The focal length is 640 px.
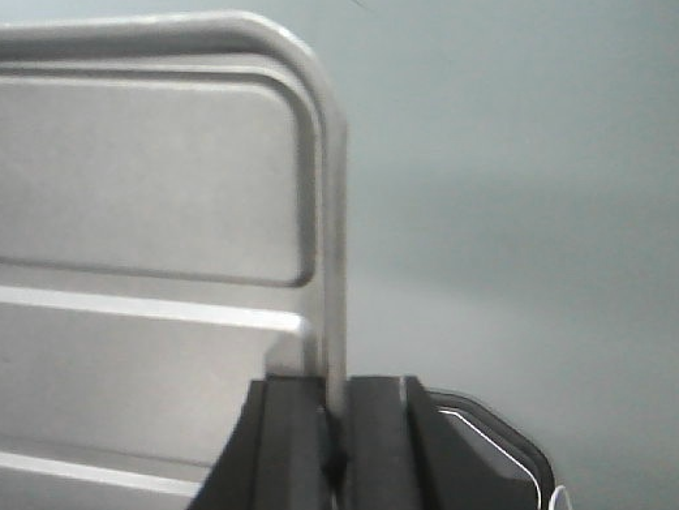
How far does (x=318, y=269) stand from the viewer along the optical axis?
13.0 centimetres

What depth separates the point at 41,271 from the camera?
0.457 feet

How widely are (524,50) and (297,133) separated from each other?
0.996m

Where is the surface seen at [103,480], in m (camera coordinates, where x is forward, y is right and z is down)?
(0.158, -0.058, 0.055)

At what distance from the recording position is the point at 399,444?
0.099 meters

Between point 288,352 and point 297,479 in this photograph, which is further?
point 288,352

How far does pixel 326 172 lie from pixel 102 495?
10.1cm

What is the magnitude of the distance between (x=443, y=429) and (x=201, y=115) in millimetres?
72

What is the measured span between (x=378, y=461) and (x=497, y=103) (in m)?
0.905

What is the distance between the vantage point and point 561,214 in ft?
3.008

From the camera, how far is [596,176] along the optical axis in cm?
92.0

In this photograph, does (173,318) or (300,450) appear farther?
(173,318)

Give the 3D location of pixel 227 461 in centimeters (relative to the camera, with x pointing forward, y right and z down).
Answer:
(9.3, -1.6, 3.0)

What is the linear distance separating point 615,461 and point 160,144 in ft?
3.069

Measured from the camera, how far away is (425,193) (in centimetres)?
95.5

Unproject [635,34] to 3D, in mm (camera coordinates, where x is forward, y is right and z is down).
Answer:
(1075, 486, -364)

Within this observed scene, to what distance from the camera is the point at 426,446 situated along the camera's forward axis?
0.093 metres

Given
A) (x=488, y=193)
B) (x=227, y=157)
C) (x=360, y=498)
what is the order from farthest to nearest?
(x=488, y=193), (x=227, y=157), (x=360, y=498)

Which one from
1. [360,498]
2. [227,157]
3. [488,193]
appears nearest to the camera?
[360,498]

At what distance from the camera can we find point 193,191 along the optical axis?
127 mm

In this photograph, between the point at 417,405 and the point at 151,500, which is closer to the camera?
the point at 417,405

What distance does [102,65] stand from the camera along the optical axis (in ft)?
0.405
